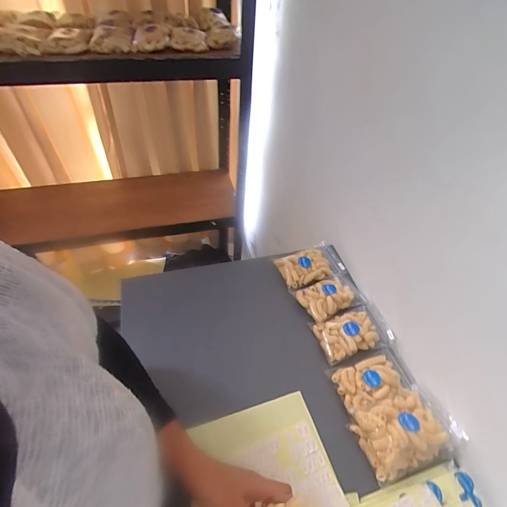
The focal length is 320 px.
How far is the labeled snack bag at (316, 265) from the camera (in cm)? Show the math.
Edge pixels: (280, 274), (341, 259)
True span ≈ 13.9 cm
Apparent span = √((341 - 280)² + (274 - 259)²) = 63 px
Depth = focal length · true span / apparent span = 320 · 13.9 / 63 = 70.6 cm
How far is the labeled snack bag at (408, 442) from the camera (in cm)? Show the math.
Edge pixels: (363, 452), (435, 414)
True span ≈ 12.4 cm
Apparent span = √((435 - 363)² + (452 - 414)²) = 81 px
Depth = focal length · true span / apparent span = 320 · 12.4 / 81 = 49.0 cm
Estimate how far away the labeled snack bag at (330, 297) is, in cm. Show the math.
Edge pixels: (304, 309), (351, 285)
True span ≈ 10.7 cm
Apparent span = √((351 - 304)² + (309 - 285)²) = 53 px
Depth = focal length · true span / apparent span = 320 · 10.7 / 53 = 64.6 cm
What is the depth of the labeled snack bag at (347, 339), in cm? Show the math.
Edge pixels: (321, 348), (385, 325)
True span ≈ 12.9 cm
Apparent span = √((385 - 321)² + (348 - 325)²) = 68 px
Depth = focal length · true span / apparent span = 320 · 12.9 / 68 = 60.7 cm
